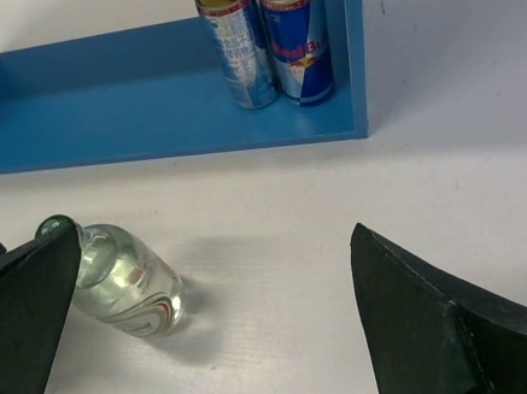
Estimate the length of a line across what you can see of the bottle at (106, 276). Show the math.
Actual size ≈ 6.1 cm
Endpoints: (81, 310), (136, 238)
Apparent size = √((136 - 81)² + (310 - 238)²) = 91 px
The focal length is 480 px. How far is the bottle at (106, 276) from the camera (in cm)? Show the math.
Distance = focal length × actual size / apparent size = 480 × 6.1 / 91 = 32.2 cm
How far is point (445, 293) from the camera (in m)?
0.09
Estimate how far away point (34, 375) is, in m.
0.12
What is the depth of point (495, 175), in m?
0.40
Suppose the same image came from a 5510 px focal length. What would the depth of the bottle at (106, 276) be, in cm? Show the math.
Distance = focal length × actual size / apparent size = 5510 × 6.1 / 91 = 369.4 cm
